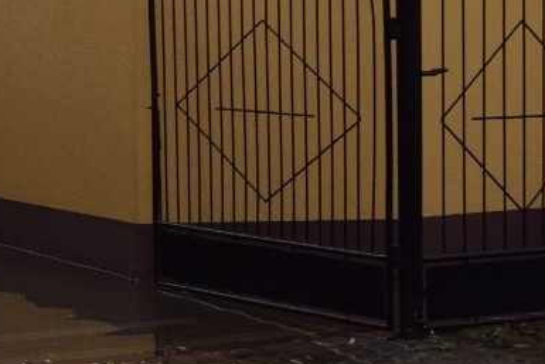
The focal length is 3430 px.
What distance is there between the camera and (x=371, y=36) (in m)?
17.5

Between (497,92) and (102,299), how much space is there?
235 cm

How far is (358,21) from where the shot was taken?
16.5 meters

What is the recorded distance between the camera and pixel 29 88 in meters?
19.8

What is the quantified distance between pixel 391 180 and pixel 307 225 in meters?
1.42

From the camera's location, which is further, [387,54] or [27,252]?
[27,252]

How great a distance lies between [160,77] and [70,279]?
1.37 meters

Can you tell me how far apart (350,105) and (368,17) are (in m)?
0.49

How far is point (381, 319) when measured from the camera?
1587cm

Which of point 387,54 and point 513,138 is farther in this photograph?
point 513,138

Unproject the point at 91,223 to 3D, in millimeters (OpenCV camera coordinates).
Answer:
(-997, 226, 18882)

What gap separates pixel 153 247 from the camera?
18.1 meters

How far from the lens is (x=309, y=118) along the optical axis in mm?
17544

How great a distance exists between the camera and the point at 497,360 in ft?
49.0

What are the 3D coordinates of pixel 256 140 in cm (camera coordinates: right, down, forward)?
(-8, -21, 1726)

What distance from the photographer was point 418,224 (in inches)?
607

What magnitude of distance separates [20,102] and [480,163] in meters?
4.49

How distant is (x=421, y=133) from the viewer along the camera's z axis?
1530 centimetres

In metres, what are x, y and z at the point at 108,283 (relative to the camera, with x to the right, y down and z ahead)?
(-0.87, 0.54, 18.24)

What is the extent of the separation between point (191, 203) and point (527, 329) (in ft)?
8.89

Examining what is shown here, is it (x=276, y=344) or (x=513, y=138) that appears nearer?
(x=276, y=344)
